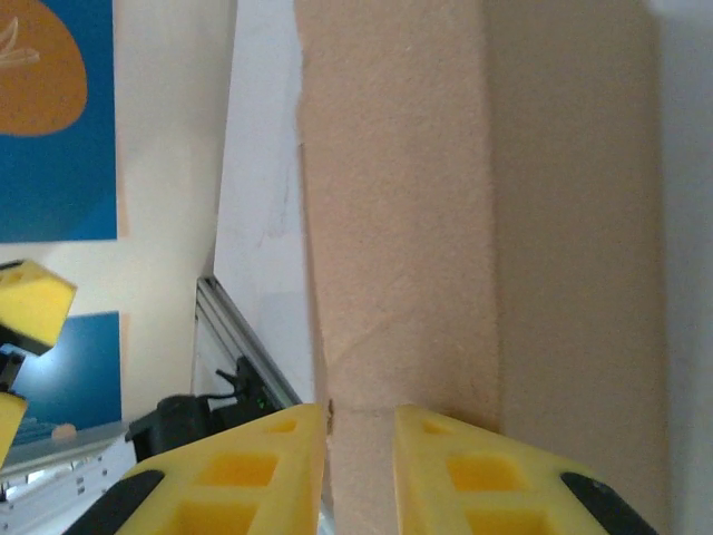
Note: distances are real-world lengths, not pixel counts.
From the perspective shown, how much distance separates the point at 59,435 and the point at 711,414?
85.1 cm

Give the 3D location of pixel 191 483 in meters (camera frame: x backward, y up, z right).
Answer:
(-0.061, -0.030, -0.023)

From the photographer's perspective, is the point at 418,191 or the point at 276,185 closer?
the point at 418,191

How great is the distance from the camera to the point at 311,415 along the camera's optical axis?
0.08 meters

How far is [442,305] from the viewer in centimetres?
8.6

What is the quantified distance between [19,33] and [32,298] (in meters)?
0.43

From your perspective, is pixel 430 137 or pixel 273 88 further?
pixel 273 88

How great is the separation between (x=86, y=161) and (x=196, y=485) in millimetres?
653

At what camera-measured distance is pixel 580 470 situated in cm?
6.4

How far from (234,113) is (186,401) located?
364mm

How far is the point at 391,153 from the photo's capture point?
0.303 feet

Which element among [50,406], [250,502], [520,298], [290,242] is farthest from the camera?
[50,406]

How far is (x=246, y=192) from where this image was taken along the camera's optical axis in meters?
0.56

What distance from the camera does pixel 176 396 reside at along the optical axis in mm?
485

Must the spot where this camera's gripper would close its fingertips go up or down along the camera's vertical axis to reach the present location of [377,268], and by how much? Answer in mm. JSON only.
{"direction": "up", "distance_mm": 34}

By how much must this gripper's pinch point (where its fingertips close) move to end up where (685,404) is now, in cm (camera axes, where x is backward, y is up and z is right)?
(-9.0, -2.4, 14.0)

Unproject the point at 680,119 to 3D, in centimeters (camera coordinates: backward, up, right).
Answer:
(-17.9, 6.1, 13.5)

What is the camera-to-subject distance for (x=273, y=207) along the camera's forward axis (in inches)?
19.52

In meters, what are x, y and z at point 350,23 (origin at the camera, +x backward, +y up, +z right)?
(-0.097, 0.054, -0.001)

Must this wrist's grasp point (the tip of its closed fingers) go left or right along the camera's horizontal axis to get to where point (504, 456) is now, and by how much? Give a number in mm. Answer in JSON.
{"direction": "right", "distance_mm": 22}

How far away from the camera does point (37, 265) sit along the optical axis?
256 millimetres

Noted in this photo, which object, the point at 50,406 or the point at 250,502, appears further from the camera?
the point at 50,406

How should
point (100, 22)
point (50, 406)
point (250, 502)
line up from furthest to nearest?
1. point (50, 406)
2. point (100, 22)
3. point (250, 502)

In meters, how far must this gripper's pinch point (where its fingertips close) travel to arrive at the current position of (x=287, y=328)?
0.40

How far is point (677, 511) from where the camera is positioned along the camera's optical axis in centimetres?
19.0

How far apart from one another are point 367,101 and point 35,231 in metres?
0.66

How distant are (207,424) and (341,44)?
474 mm
